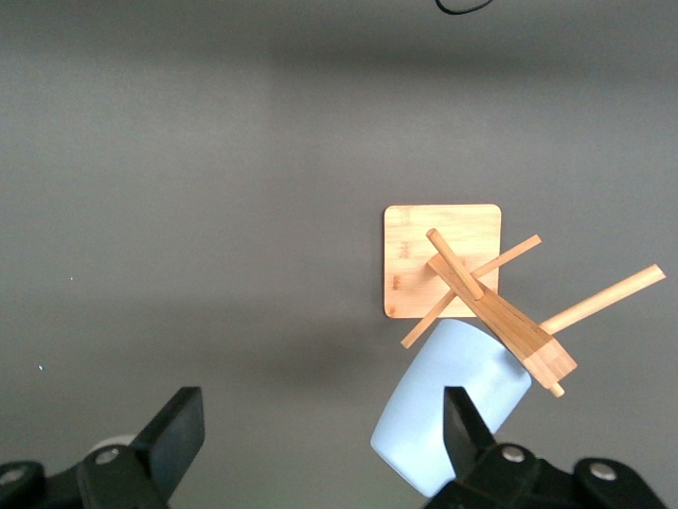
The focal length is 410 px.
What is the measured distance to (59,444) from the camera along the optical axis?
0.641 meters

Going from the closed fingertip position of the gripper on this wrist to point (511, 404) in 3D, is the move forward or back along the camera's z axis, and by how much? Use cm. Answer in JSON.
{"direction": "forward", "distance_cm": 12.1}

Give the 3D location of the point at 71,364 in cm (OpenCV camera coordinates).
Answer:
(-41.4, 16.5, 62.2)

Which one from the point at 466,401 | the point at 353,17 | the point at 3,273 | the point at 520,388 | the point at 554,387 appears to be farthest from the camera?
the point at 3,273

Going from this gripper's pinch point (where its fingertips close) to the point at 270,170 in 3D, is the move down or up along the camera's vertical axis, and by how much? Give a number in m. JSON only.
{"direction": "up", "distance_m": 0.180}

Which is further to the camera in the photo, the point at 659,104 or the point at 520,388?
the point at 659,104

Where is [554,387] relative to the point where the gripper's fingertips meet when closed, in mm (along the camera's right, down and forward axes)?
(146, 24, 95)

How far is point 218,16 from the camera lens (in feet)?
1.792

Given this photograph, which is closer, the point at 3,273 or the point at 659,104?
the point at 659,104

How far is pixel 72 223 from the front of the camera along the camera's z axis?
1.936ft

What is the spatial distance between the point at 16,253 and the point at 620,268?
34.77 inches

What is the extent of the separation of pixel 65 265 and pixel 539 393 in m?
0.735

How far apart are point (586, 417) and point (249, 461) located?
52.7cm

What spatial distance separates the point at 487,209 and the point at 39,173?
2.095ft

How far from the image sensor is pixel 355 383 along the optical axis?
0.620m

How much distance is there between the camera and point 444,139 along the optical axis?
56.5 cm

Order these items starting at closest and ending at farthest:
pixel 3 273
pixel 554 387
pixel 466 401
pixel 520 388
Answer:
pixel 466 401, pixel 554 387, pixel 520 388, pixel 3 273

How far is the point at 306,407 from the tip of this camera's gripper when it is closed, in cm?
49.6

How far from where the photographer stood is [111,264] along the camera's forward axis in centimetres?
59.8

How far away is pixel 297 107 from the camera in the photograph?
56.2 cm

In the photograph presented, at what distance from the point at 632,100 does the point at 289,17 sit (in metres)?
0.479

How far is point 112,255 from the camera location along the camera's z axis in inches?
23.48

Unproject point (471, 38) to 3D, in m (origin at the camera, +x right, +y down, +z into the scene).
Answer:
(0.174, -0.292, 0.546)

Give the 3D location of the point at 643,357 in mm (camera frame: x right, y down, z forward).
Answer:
(451, 152, 607)

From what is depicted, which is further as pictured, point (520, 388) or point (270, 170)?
point (270, 170)

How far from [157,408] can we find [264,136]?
1.459 feet

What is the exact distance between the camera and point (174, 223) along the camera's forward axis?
588mm
